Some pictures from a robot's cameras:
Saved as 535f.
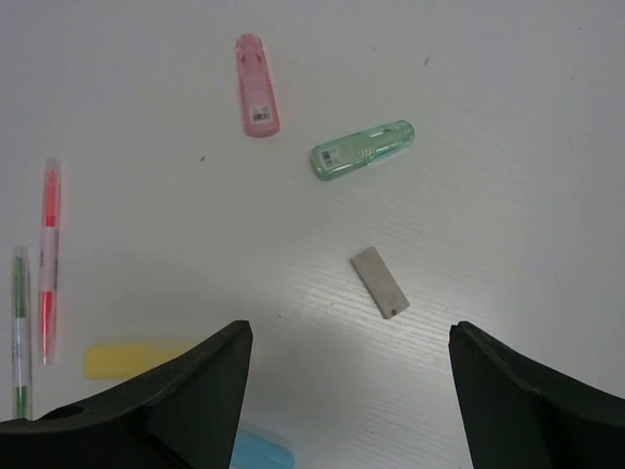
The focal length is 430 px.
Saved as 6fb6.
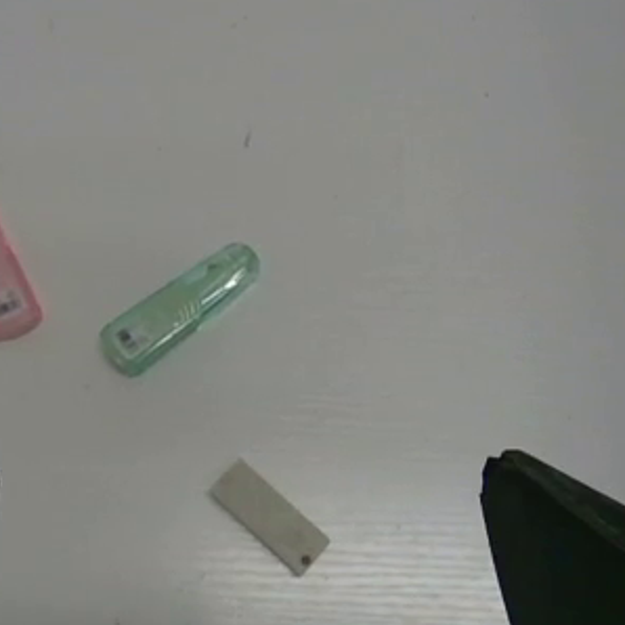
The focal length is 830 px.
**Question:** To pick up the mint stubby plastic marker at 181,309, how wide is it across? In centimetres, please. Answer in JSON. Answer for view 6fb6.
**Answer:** {"result_cm": 2.6}

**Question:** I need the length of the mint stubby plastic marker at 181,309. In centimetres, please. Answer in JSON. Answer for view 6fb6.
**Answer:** {"result_cm": 8.7}

